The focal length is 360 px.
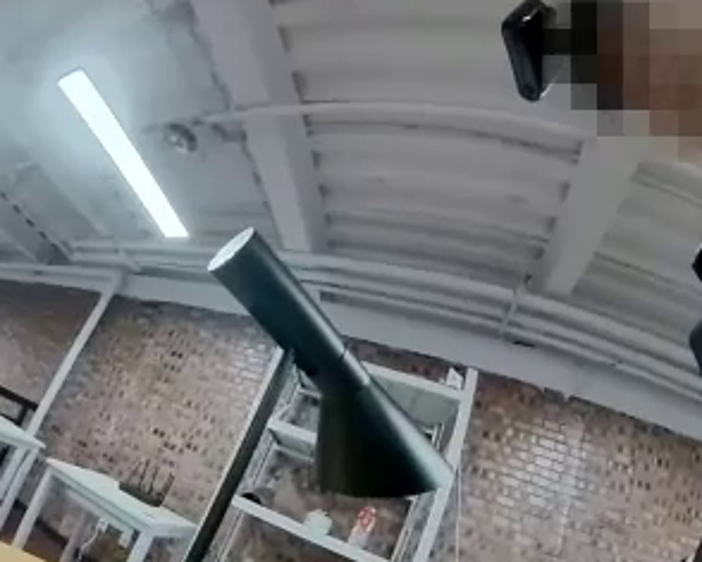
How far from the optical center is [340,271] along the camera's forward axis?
99.79 inches

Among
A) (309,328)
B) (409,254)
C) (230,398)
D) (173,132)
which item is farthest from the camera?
(409,254)

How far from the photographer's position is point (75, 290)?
305.4cm

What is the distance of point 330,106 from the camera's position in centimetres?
162.9

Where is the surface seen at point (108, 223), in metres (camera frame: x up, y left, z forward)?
(0.628, 2.027, 2.757)

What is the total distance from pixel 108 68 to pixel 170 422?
2.442 m

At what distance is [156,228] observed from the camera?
2862mm

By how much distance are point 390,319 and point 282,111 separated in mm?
1570

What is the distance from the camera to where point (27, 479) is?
178.2 centimetres

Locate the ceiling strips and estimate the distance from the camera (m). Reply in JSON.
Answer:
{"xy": [125, 149], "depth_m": 1.646}

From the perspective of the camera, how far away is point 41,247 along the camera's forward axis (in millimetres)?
3340

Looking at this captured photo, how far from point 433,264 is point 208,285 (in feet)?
5.779

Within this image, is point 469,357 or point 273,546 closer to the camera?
point 273,546

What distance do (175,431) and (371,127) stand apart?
7.491 ft

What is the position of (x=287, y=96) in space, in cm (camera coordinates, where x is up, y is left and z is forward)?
(94.1, 25.8, 186.0)

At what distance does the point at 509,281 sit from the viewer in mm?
2729

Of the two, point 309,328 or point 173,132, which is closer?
point 309,328

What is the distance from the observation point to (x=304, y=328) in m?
0.271
